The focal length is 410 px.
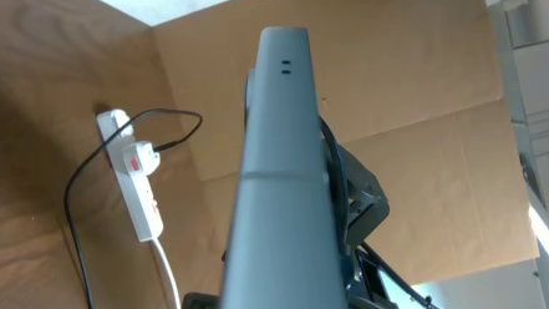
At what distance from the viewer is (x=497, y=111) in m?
0.963

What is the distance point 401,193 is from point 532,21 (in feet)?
9.636

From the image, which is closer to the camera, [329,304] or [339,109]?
[329,304]

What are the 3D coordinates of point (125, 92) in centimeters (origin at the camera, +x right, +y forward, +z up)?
(-27.1, 73.2, 11.2)

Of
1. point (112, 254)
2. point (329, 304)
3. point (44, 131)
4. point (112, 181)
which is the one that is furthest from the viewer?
point (112, 181)

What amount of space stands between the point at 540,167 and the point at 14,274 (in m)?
3.491

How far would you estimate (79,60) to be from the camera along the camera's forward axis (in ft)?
1.957

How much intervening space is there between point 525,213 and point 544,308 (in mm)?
3329

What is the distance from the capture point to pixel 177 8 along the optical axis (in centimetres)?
92.6

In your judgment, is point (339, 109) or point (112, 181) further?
point (339, 109)

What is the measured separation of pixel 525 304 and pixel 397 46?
360.0 cm

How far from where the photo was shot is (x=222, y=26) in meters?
0.994

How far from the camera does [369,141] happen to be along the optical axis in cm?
99.7

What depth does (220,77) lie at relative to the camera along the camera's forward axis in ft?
3.321

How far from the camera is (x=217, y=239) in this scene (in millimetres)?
1061

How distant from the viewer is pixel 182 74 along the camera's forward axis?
102.2 centimetres

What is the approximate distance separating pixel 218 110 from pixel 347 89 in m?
0.326

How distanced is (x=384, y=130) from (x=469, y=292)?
323.1 cm

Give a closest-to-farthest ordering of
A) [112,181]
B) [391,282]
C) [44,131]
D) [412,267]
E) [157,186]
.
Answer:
1. [391,282]
2. [44,131]
3. [112,181]
4. [157,186]
5. [412,267]

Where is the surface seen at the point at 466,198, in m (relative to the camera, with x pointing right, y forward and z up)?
(0.476, 1.002, -0.110)

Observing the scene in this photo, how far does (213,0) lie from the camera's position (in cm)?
95.2

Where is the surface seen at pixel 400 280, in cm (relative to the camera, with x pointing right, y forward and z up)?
(11.5, 37.0, -11.6)

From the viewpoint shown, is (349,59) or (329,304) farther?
(349,59)
